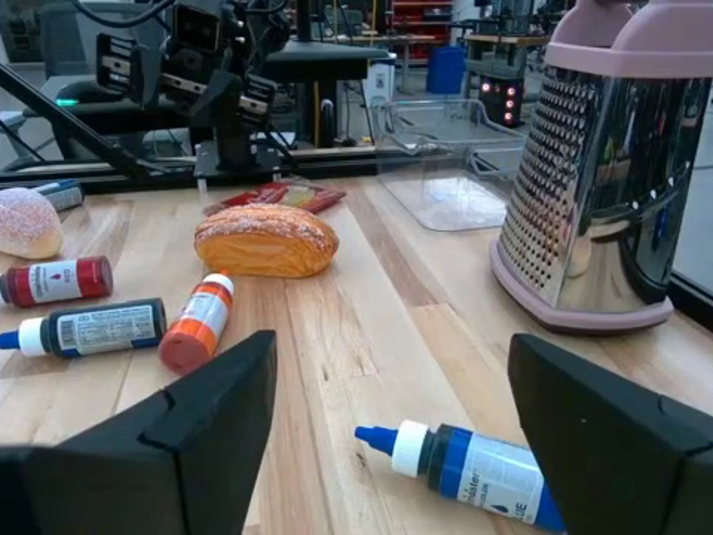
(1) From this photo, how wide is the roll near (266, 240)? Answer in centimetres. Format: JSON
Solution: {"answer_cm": 6.8}
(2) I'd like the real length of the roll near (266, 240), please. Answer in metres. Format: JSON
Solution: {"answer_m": 0.135}
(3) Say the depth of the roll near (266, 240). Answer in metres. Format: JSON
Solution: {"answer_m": 0.440}
